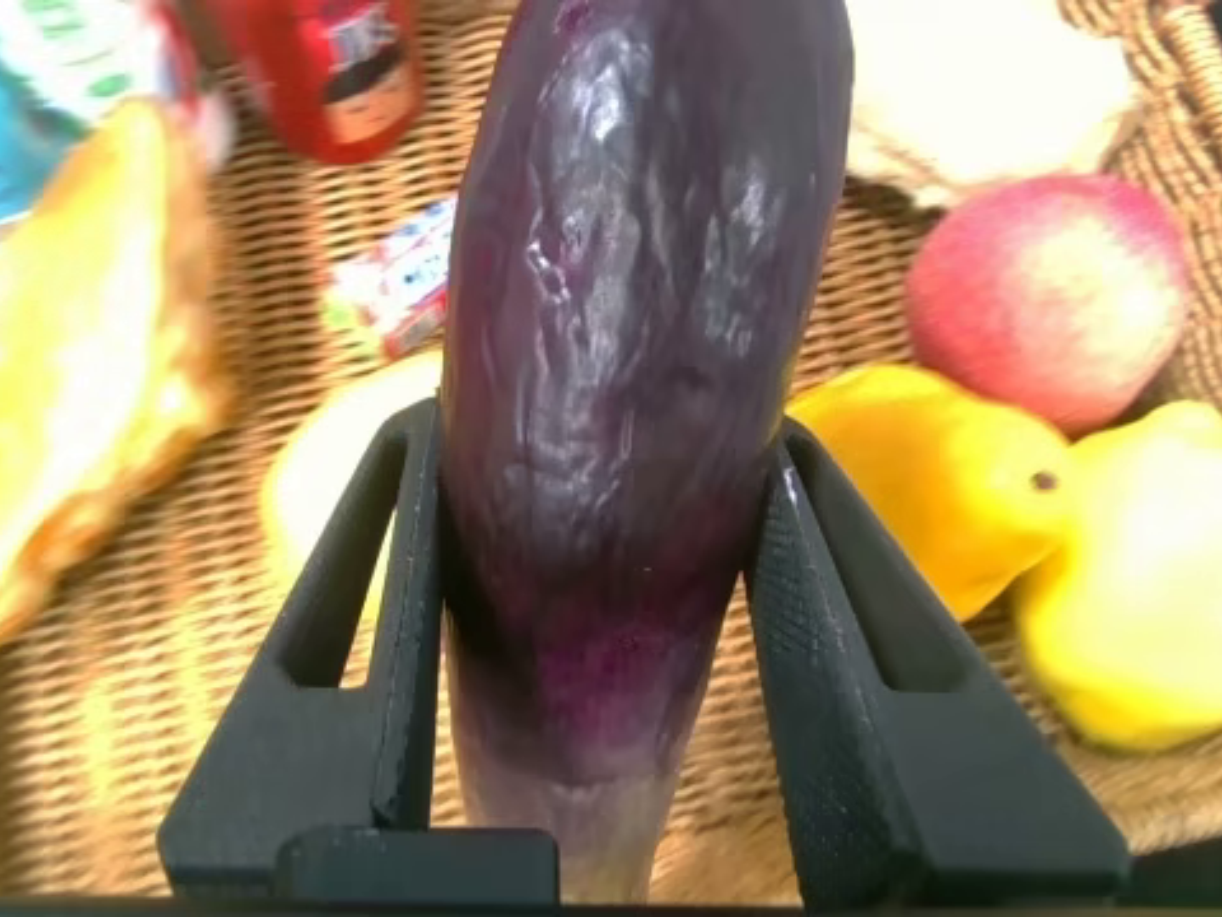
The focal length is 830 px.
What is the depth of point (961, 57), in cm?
24.0
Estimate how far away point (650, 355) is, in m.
0.08
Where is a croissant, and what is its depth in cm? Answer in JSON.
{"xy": [49, 411], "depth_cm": 20.9}
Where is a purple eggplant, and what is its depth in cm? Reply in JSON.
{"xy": [647, 332], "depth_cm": 8.3}
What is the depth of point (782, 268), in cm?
8.4
